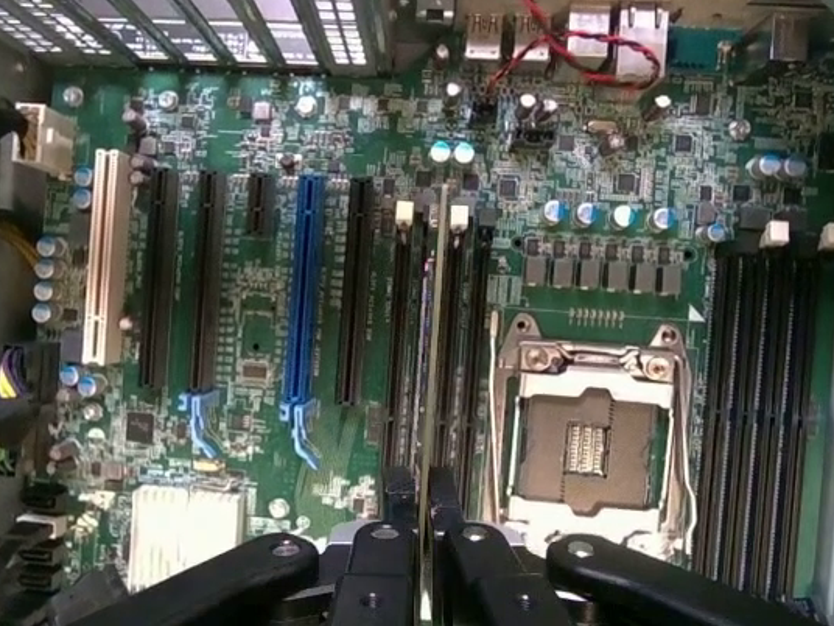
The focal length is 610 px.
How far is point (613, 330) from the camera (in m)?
0.241
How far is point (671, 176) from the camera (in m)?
0.239
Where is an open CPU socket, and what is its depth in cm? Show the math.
Location: (585, 438)
Edges: (491, 430), (688, 445)
Span in the image = sqrt((688 - 491)**2 + (445 - 430)**2) = 198 px
Physical span ~ 7.7 cm
Depth = focal length * physical span / span in the image = 610 * 7.7 / 198 = 23.7 cm
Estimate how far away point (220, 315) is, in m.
0.254
